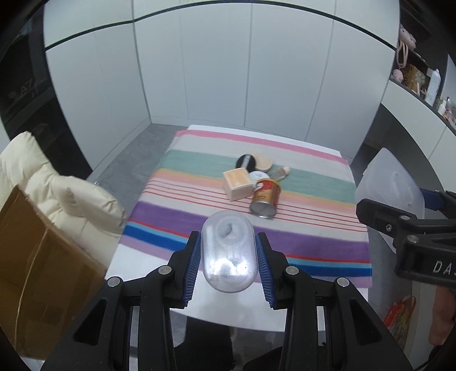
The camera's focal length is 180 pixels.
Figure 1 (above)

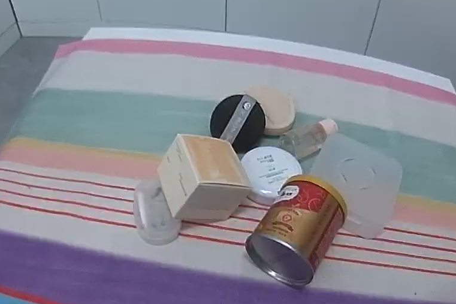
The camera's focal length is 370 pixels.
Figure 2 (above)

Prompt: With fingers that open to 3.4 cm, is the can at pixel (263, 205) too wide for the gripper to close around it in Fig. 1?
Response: Yes

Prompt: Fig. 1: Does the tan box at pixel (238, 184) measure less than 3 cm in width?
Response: No

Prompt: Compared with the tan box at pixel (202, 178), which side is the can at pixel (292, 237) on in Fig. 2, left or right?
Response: right

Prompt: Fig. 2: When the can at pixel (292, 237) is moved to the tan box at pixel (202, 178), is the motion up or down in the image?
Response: up

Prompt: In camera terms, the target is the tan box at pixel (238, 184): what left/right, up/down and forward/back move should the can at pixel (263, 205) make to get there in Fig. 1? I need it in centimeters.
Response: 4.6 to the left / 4.0 up / 3.0 forward

